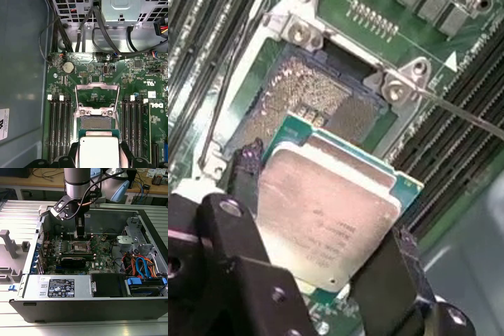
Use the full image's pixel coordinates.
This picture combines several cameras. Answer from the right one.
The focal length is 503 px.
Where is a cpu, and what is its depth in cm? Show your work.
Location: (310, 201)
Edge pixels: (260, 176), (379, 244)
Size in the image = √((379 - 260)² + (244 - 176)²) = 137 px
True size ≈ 4.2 cm
Depth = focal length × true size / size in the image = 503 × 4.2 / 137 = 15.4 cm
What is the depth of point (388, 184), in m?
0.151
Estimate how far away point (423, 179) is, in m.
0.234
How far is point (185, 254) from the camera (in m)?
0.108
